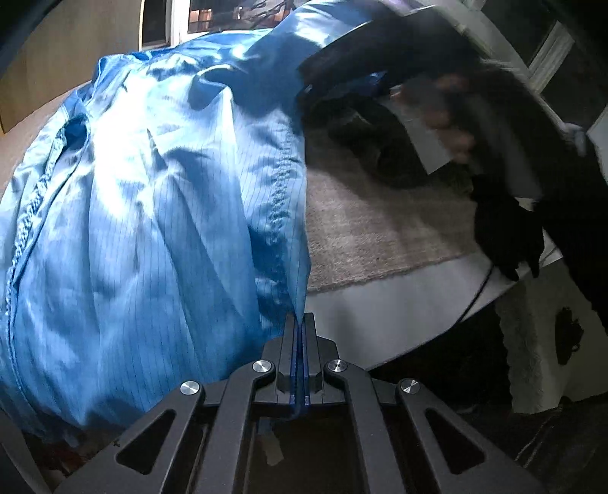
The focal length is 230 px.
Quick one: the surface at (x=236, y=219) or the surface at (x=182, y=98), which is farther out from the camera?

The surface at (x=182, y=98) lies farther out.

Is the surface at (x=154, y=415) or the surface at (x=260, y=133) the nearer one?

Looks like the surface at (x=154, y=415).

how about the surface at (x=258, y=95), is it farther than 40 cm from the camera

no

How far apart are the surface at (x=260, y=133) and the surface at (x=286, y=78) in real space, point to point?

approx 8.0 cm

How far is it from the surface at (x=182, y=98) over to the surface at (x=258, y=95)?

Estimated: 8.4 cm.

